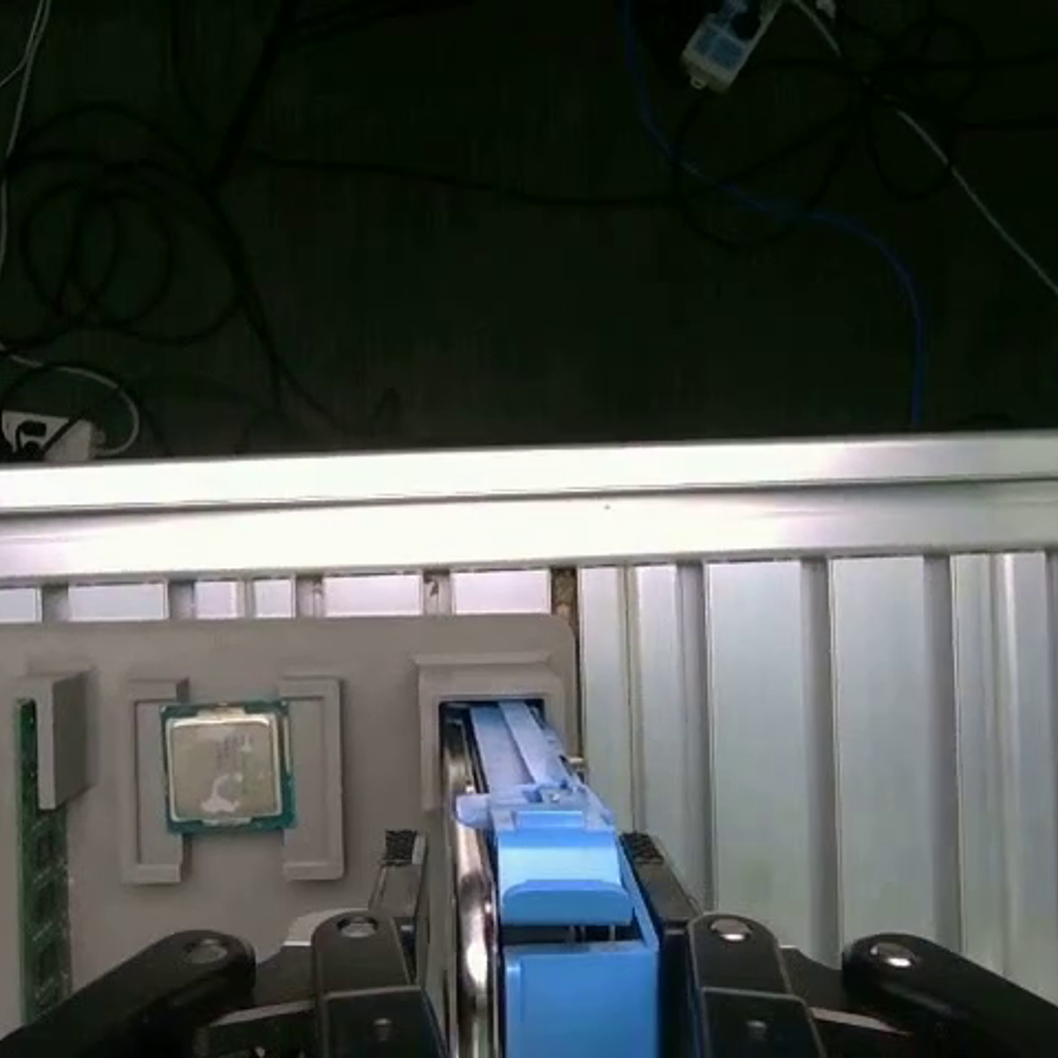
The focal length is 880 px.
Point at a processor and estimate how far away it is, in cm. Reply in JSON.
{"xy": [228, 768], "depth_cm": 25.1}
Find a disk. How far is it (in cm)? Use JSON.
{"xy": [549, 893], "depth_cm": 11.5}
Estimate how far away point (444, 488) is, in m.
0.272
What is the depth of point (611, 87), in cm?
110.5
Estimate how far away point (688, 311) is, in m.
1.110
